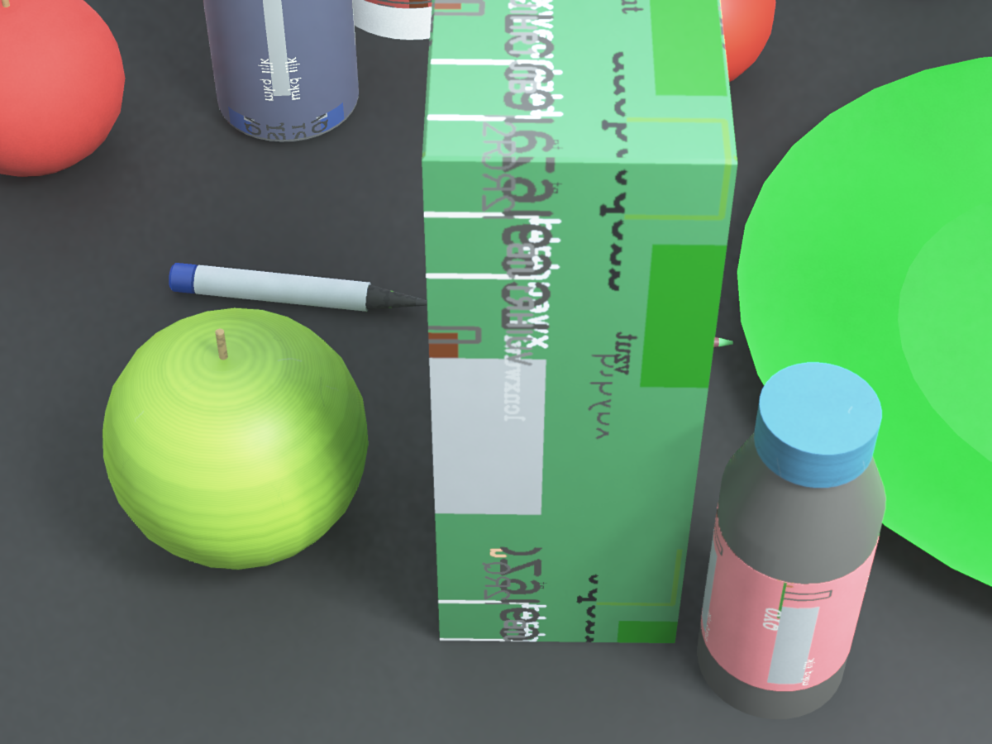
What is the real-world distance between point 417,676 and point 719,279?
0.557ft

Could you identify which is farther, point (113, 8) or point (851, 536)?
point (113, 8)

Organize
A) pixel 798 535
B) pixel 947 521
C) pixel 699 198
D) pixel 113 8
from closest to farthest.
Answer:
pixel 699 198 < pixel 798 535 < pixel 947 521 < pixel 113 8

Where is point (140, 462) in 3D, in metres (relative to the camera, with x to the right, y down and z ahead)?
(-0.099, 0.025, 0.523)

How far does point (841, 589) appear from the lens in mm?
487

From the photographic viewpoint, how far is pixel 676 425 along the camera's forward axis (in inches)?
18.64

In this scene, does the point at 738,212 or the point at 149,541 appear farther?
the point at 738,212

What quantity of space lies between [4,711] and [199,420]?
103mm

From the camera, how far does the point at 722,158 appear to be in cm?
40.7

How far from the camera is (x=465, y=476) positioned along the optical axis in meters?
0.490

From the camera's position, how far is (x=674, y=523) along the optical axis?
504 millimetres

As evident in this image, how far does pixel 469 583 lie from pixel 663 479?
70 mm

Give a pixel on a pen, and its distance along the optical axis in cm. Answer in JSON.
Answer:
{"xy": [285, 288], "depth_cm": 63.2}

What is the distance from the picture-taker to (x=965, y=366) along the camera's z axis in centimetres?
61.5

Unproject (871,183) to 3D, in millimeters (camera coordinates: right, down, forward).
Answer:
(133, -67, 662)

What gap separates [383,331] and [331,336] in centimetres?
1.8

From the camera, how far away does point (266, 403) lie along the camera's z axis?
0.520 meters

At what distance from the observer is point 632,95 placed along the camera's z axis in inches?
16.59
